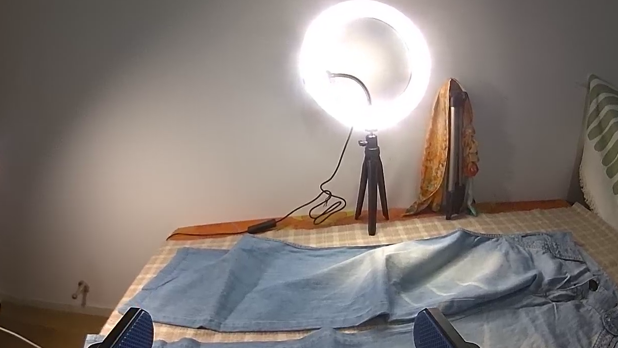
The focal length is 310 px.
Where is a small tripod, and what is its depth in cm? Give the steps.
Position in the image: (372, 176)
Edge pixels: (371, 132), (371, 235)
Size in pixels = 235 - 132 = 103 px
Real size ~ 20.3 cm
Distance from the camera = focal length * real size / size in pixels = 310 * 20.3 / 103 = 61.1 cm
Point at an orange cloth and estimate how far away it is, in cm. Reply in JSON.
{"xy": [436, 146], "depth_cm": 59.1}
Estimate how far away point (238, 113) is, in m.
0.626
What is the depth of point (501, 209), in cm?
61.1
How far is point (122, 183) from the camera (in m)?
0.715
